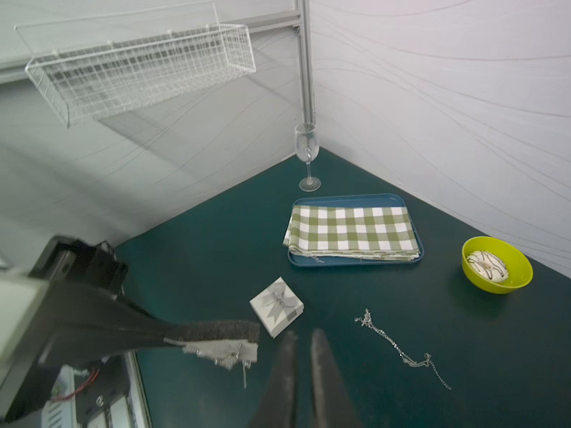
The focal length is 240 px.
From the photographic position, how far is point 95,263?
0.194 meters

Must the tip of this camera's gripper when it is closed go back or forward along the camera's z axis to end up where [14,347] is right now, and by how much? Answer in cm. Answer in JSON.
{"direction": "forward", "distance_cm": 5.0}

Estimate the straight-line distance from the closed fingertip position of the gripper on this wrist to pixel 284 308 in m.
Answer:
0.371

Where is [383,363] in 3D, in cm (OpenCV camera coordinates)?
(16.6, 23.4, 39.8)

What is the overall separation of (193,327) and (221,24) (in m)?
0.676

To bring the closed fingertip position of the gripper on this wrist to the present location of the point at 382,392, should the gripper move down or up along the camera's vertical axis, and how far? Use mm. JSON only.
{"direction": "down", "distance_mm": 211}

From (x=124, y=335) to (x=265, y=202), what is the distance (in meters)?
0.584

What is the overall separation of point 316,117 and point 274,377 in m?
0.927

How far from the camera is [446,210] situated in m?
0.641

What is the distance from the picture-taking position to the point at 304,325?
461mm

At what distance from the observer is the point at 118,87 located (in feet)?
1.745

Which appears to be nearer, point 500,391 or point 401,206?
point 500,391

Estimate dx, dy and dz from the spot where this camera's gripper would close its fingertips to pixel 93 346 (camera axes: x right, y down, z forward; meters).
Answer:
(-0.128, 0.029, 0.066)

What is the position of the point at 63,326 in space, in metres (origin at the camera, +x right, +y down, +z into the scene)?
(-0.136, 0.064, 0.158)

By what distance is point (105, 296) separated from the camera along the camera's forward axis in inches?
6.76

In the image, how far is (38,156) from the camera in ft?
1.740

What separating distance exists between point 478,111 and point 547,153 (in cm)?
14.5

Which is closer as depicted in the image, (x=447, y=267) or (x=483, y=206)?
(x=447, y=267)

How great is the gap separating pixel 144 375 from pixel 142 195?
0.420 metres

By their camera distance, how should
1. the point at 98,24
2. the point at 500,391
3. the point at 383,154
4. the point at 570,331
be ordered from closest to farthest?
the point at 500,391, the point at 570,331, the point at 98,24, the point at 383,154

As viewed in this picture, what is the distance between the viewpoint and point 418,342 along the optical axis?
413mm

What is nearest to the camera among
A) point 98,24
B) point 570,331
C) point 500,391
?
point 500,391

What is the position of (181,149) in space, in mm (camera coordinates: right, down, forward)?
(-289, -170, 691)

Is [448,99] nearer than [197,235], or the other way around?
[448,99]

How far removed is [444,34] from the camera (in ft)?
1.548

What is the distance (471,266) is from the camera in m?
0.450

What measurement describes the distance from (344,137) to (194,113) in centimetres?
48.3
